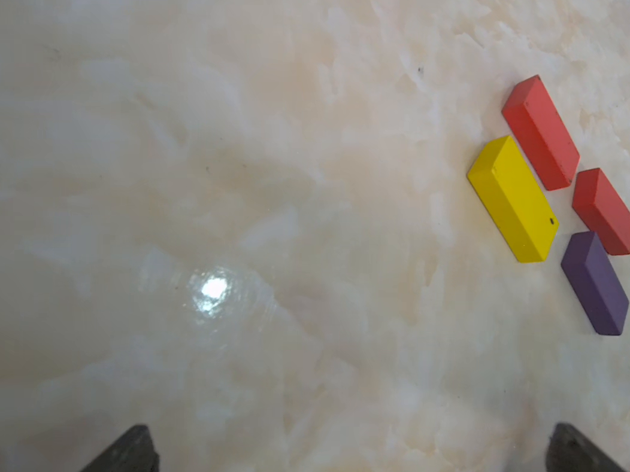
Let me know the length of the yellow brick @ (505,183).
65 mm
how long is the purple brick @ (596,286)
66 mm
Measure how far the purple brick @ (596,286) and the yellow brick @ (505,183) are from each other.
102 mm
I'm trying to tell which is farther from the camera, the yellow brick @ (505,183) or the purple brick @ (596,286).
the purple brick
